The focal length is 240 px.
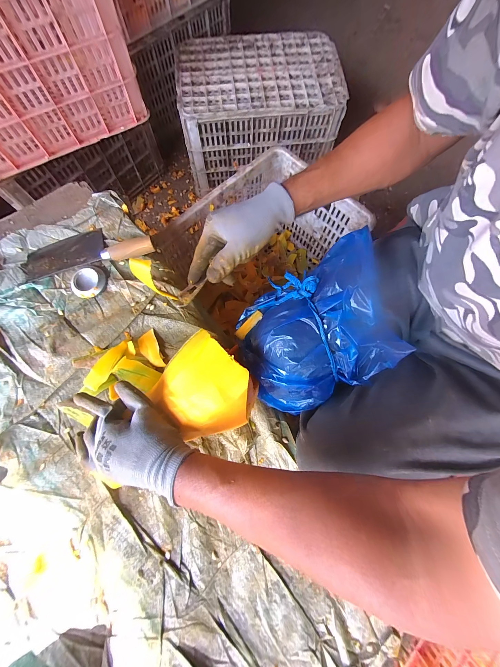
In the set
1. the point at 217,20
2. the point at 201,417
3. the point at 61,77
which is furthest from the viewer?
the point at 217,20

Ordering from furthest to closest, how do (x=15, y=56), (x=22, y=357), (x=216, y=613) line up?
(x=15, y=56) > (x=22, y=357) > (x=216, y=613)

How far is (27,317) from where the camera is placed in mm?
452

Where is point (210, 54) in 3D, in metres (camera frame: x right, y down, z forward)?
(-0.129, -0.919, 0.801)

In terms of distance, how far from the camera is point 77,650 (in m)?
0.33

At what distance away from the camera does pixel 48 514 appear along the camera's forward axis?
375 millimetres

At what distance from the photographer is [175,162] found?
1025 millimetres

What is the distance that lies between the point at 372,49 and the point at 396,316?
1922mm

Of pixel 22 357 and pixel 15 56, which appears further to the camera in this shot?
pixel 15 56

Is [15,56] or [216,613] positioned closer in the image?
[216,613]

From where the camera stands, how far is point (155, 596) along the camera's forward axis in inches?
13.92

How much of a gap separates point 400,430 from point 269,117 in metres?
0.89

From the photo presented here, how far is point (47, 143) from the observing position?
2.074ft

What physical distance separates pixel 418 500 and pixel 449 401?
183mm

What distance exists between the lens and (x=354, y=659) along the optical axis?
1.111ft

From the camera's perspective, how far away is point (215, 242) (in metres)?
0.33

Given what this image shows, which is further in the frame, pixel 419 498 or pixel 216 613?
pixel 216 613

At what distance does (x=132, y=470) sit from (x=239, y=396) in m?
0.15

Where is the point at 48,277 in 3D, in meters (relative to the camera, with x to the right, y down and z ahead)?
(-0.391, -0.109, 0.471)

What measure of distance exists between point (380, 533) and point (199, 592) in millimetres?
340

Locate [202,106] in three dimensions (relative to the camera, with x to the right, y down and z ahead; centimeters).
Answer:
(-14.2, -68.4, 73.2)

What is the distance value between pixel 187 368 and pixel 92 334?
0.774 feet

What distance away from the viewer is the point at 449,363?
0.35m
